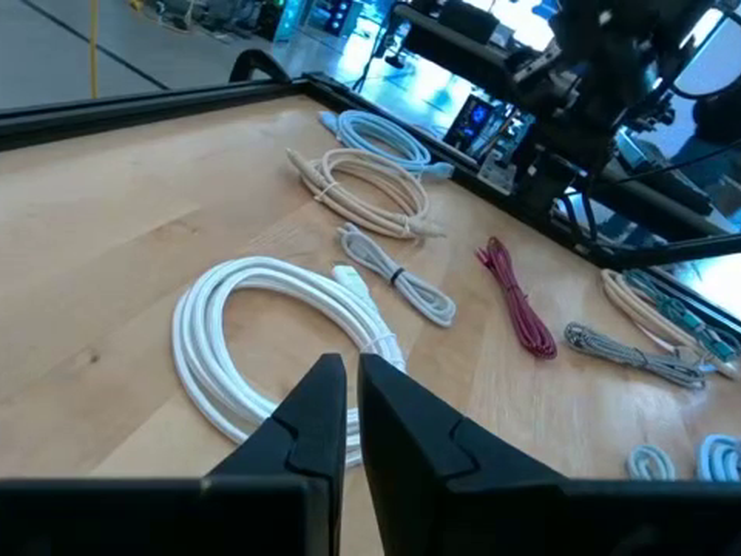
Counting only the direction the gripper points, the white coil at (x=269, y=331) is ahead of the jaw tips by 19 cm.
The left-right offset of the white coil at (x=269, y=331) with respect to the end effector is 3 cm to the left.
